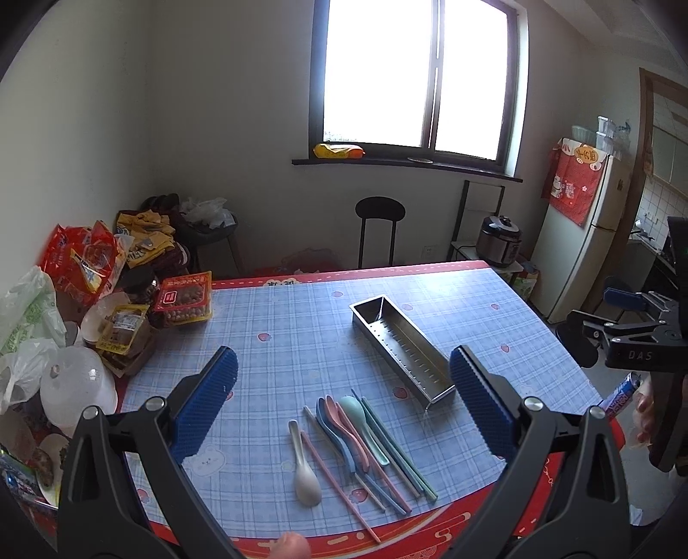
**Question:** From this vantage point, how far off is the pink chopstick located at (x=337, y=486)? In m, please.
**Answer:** 0.304

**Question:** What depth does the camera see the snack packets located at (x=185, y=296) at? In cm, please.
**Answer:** 51.9

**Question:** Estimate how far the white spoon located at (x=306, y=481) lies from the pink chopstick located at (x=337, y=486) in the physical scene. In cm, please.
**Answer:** 4.8

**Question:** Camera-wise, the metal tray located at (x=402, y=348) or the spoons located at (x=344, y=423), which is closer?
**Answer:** spoons

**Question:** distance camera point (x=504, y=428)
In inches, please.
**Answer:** 2.5

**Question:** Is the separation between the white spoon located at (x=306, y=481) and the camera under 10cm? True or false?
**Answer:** False

